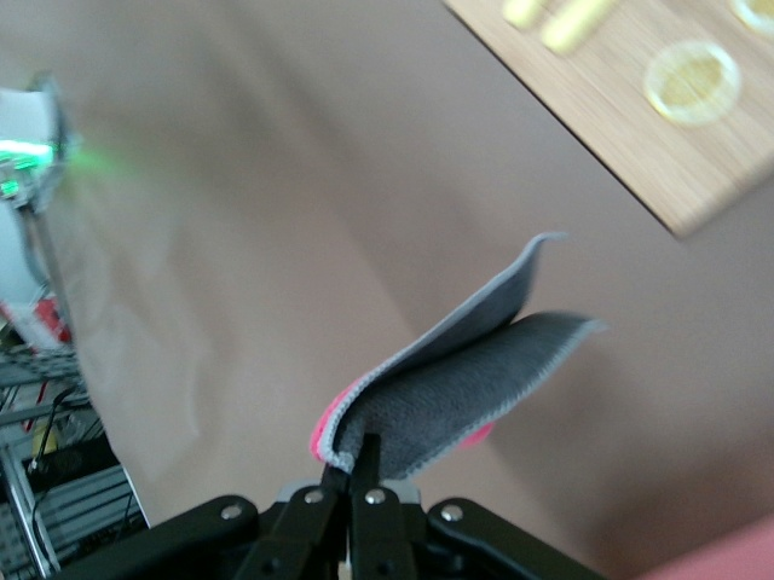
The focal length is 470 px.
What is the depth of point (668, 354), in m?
0.394
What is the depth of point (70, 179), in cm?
84.0
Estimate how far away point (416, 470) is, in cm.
16.2
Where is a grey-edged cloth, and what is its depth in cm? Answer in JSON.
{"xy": [477, 363], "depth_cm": 18.9}
